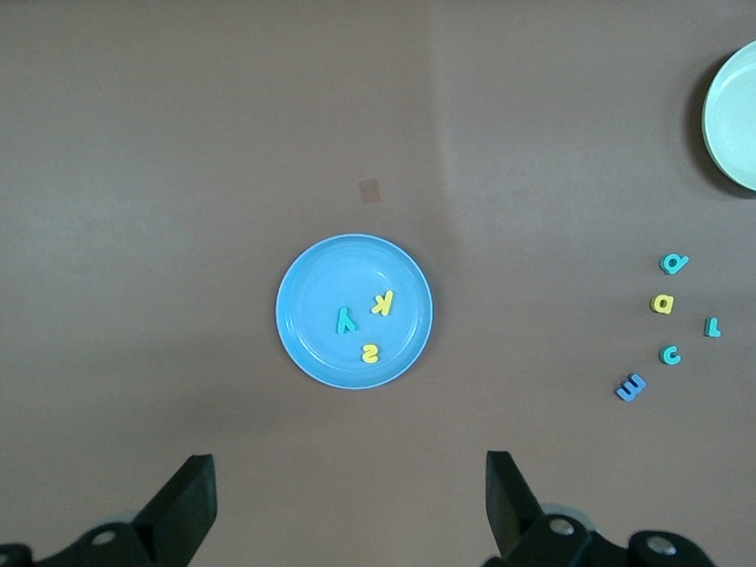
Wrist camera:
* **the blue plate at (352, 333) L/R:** Left.
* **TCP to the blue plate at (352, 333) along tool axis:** 17 inches.
